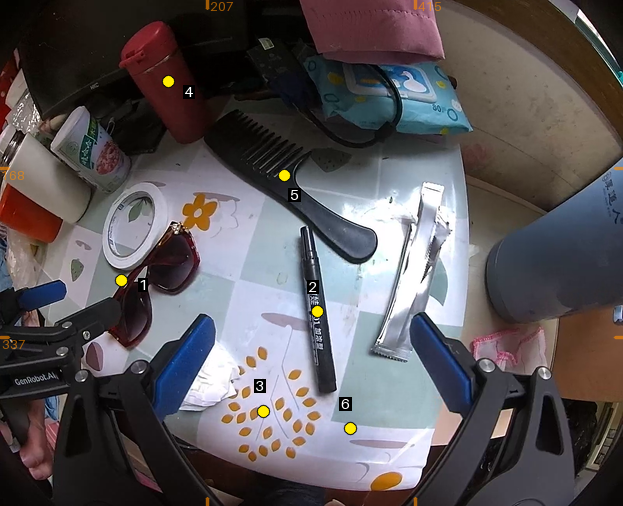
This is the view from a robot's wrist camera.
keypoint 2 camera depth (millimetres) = 172
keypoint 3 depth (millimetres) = 160
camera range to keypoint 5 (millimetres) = 220
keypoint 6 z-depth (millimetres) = 152
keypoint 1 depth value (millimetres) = 200
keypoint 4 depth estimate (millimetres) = 160
